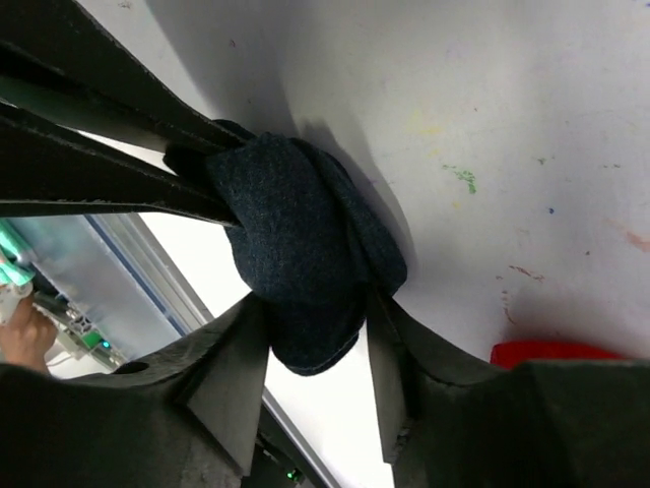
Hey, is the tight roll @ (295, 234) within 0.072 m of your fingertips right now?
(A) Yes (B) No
A

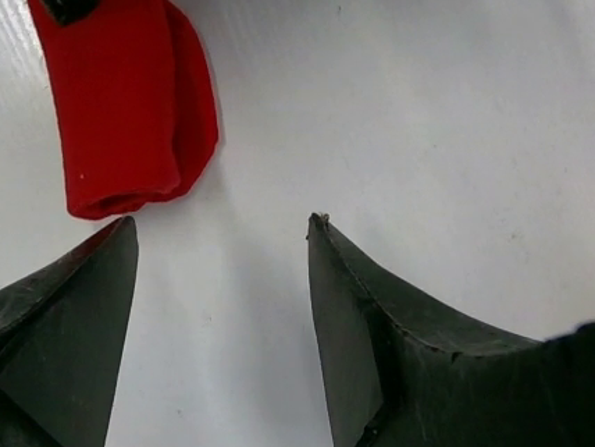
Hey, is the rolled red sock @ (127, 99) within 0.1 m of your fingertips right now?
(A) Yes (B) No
A

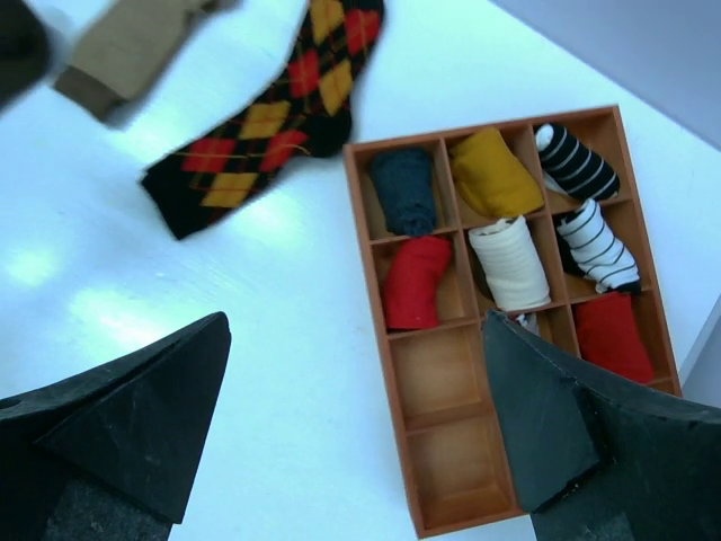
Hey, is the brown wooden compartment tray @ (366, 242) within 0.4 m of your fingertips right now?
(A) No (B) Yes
B

